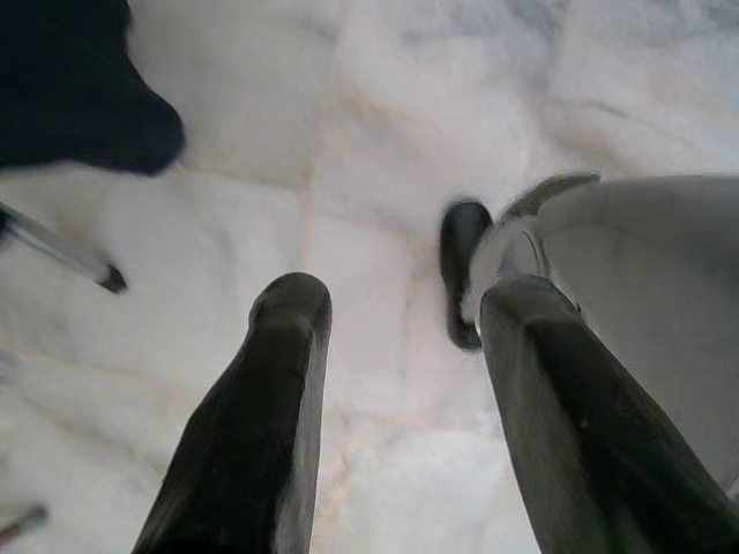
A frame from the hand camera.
From where the picture was taken, the spot at <662, 137> is about 55.3cm away.
From where the picture was taken, the spot at <126, 283> is about 61.1cm away.
From where the picture was taken, the spot at <473, 387> is about 60.3cm away.
From where the picture was taken, the spot at <706, 29> is about 53.4cm away.
